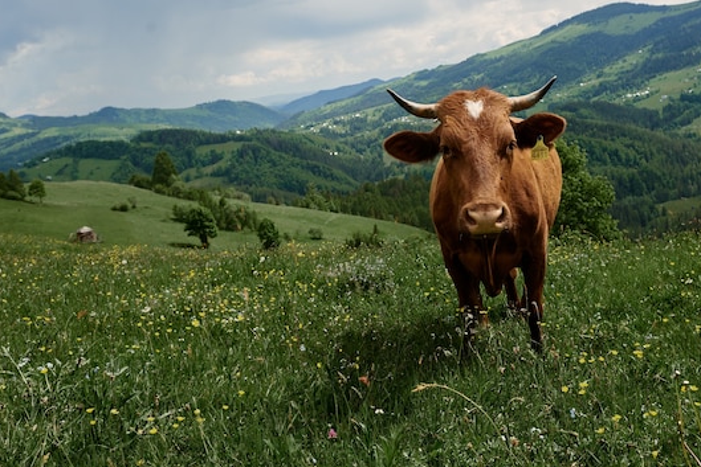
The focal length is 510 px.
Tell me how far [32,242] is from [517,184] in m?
26.1

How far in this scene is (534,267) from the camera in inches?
255

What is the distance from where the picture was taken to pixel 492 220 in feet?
15.8

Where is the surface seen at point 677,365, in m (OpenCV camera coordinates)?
(3.11, 1.26, 4.80)

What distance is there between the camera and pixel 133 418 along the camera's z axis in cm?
413

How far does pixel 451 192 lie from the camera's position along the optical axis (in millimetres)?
5992

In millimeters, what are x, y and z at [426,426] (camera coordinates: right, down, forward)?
(610, 1553, 4125)

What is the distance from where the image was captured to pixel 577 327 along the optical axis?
676 cm

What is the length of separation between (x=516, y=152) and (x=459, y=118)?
122 cm

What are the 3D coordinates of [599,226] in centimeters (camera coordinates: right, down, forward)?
(2185, -59, 4422)

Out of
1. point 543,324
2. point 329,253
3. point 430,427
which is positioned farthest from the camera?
point 329,253

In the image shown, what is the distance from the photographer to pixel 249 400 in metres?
4.58

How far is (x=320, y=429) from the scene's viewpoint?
4.16m

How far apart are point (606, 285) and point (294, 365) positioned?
229 inches

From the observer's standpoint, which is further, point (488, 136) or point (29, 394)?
point (488, 136)

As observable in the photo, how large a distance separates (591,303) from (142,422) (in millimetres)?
6434

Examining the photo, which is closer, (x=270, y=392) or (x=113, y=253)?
(x=270, y=392)

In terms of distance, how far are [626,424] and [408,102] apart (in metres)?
3.96

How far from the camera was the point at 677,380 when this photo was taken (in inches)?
176

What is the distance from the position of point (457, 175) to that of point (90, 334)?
488cm

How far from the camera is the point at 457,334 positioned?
6.65 meters

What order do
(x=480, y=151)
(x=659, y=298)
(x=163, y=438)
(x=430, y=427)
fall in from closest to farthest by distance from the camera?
(x=163, y=438)
(x=430, y=427)
(x=480, y=151)
(x=659, y=298)

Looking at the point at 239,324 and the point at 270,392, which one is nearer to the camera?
the point at 270,392
